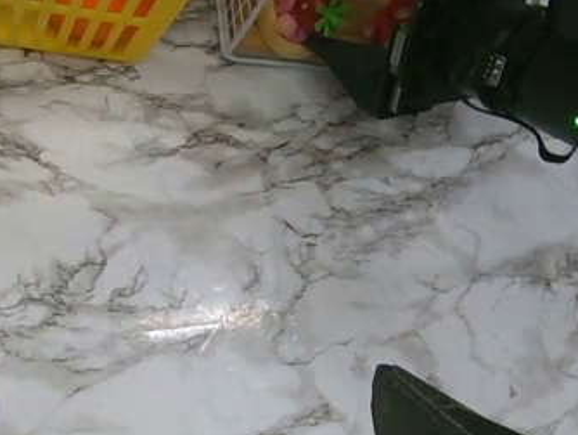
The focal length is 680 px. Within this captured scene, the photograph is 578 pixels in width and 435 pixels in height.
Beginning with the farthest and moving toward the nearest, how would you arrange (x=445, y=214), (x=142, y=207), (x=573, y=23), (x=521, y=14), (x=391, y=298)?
(x=445, y=214)
(x=391, y=298)
(x=142, y=207)
(x=521, y=14)
(x=573, y=23)

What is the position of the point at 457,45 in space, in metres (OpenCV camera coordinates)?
(0.094, -0.096, 0.411)

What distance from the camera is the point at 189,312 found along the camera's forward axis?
429 mm

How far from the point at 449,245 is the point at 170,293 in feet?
0.731

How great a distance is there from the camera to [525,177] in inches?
22.95

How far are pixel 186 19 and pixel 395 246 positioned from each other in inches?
8.72

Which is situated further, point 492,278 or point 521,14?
point 492,278

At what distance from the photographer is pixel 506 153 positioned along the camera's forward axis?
582 millimetres

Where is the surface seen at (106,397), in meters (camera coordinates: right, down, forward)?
(-0.110, 0.108, 0.391)

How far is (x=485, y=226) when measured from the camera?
0.551 m

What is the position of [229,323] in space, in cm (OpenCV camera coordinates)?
(-3.9, 6.9, 43.9)

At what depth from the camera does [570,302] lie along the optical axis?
0.564 m

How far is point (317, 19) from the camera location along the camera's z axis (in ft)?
1.543

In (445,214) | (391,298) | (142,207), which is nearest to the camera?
(142,207)

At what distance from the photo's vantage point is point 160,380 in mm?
408

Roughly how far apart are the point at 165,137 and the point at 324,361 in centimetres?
18.5

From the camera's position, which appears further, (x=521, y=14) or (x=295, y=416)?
(x=295, y=416)

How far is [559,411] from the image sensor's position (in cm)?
52.9

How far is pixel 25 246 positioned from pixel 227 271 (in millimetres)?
131

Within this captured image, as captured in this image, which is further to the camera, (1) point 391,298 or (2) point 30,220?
(1) point 391,298

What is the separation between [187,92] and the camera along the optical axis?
0.476 metres

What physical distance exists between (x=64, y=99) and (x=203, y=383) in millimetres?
204

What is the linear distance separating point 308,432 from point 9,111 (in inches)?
11.12
